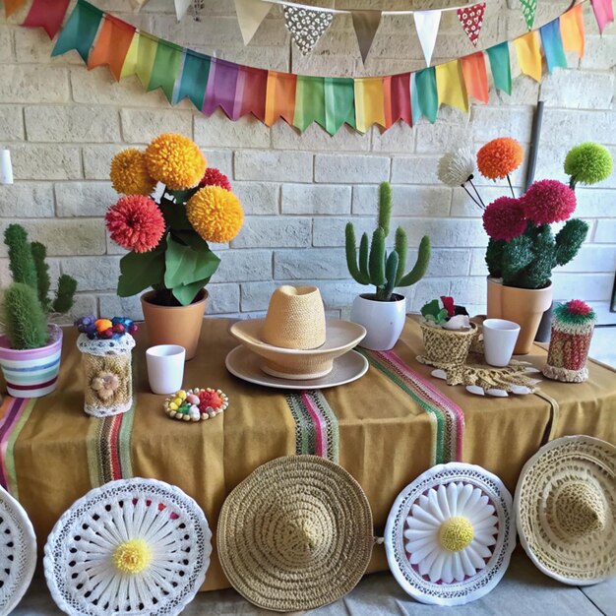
From the image, estimate how long the potted flower arrangement at x=170, y=233 really is. (in m)
=> about 0.43 m
From the image, estimate how long the white plate at x=258, y=377 really is. (in m)
=> about 0.28 m
What's the minimum gripper opening that fits around the potted flower arrangement at x=170, y=233, in m?
=> about 0.25 m
Width of the white crochet doily at x=116, y=529 please. (in m)
=> about 0.29 m
